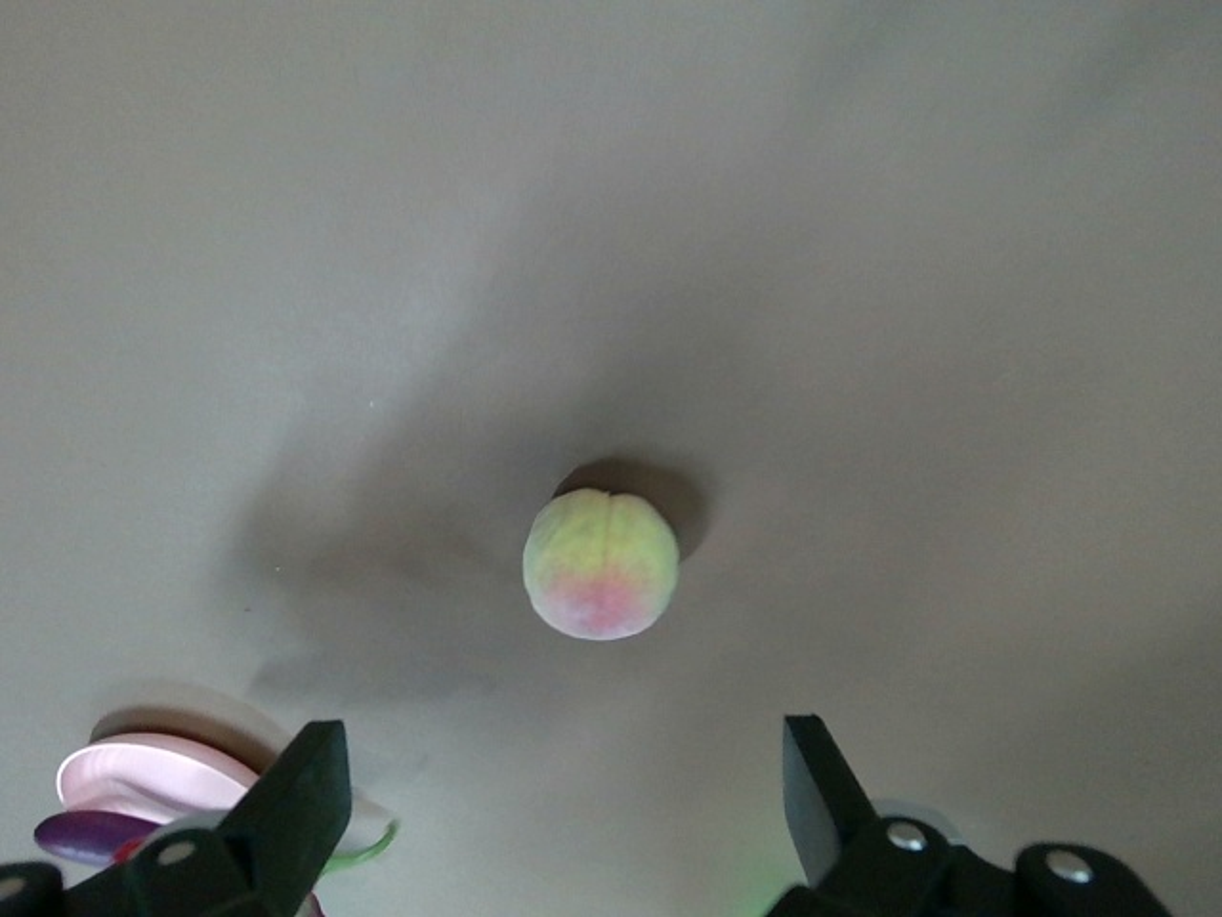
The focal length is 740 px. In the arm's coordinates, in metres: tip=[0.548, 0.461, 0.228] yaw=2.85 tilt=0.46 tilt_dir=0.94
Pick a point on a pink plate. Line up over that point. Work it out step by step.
Pink plate: at (146, 774)
Where the gripper would land: (661, 343)
Offset right in the picture ≈ -0.310 m
Offset up in the picture ≈ -0.267 m
Picture right, in the arm's axes = (cos(yaw), sin(yaw)) = (cos(2.85), sin(2.85)) = (-0.958, 0.287)
Picture up, in the arm's axes = (-sin(yaw), cos(yaw)) = (-0.287, -0.958)
Move = offset right × picture right + offset up × picture up = -0.310 × (-0.958, 0.287) + (-0.267) × (-0.287, -0.958) = (0.374, 0.167) m
New position = tip + move = (0.548, 0.461) + (0.374, 0.167) = (0.922, 0.628) m
Length of the move = √(0.374² + 0.167²) = 0.410 m
Already lined up (within 0.02 m)? 0.410 ≥ 0.02, so no
